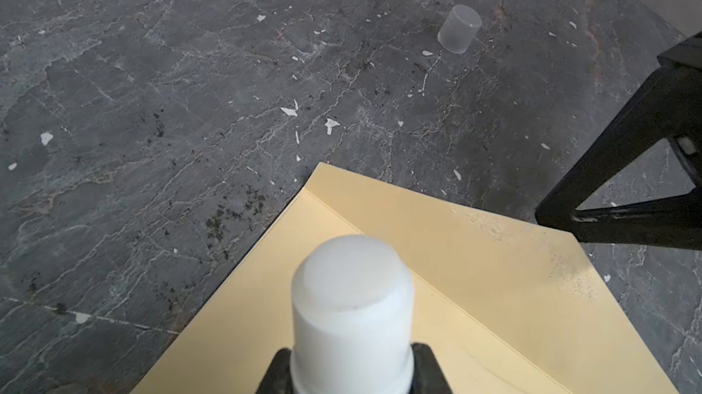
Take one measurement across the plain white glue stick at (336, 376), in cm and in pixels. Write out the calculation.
Actual size ≈ 2.3 cm
Edge pixels: (291, 376), (411, 378)
Size in pixels = √((411 − 291)² + (378 − 376)²) = 120 px
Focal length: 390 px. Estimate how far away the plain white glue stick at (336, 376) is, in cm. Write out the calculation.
Depth = focal length × actual size / size in pixels = 390 × 2.3 / 120 = 7.5 cm
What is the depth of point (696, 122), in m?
0.13
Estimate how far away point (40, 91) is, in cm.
18.2
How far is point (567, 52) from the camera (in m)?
0.36
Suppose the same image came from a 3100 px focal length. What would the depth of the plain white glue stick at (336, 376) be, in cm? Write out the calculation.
Depth = focal length × actual size / size in pixels = 3100 × 2.3 / 120 = 59.4 cm
